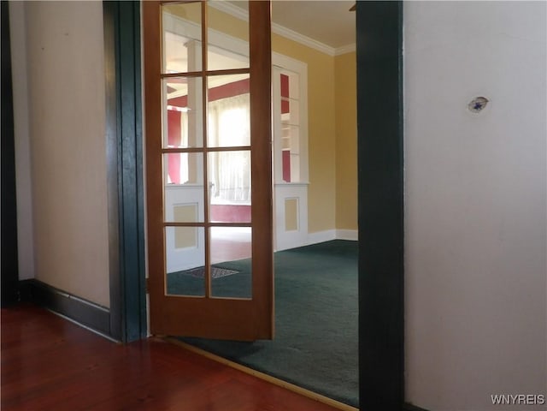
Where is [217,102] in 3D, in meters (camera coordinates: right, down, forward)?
(-0.28, -0.52, 2.00)

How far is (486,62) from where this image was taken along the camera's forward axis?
3.21ft

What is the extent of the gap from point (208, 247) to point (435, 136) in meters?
1.23

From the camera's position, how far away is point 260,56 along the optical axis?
1.85m

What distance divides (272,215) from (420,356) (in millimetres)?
947

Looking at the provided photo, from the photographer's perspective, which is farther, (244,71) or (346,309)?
(346,309)

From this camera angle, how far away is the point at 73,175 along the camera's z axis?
2303 millimetres

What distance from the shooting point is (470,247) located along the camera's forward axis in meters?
1.01

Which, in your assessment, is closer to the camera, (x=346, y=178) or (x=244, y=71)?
(x=244, y=71)

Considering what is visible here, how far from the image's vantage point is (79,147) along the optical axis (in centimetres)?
223

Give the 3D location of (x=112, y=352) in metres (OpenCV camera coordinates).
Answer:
(-0.75, 0.68, 1.85)

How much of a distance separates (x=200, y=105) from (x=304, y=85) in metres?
3.30

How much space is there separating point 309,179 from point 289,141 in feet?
1.87

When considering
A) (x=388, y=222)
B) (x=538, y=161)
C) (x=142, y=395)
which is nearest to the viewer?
(x=538, y=161)

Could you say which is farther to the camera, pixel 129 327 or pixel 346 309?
pixel 346 309

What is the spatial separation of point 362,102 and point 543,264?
61 cm

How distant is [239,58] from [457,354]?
60.2 inches

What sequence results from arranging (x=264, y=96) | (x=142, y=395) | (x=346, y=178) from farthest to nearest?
(x=346, y=178), (x=264, y=96), (x=142, y=395)

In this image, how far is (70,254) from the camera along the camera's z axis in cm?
237

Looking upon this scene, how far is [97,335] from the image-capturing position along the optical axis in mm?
2074

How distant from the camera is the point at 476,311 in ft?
3.32

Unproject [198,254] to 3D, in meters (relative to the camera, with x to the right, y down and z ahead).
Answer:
(-0.37, 0.24, 1.97)

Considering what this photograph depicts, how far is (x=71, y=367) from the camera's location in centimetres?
170
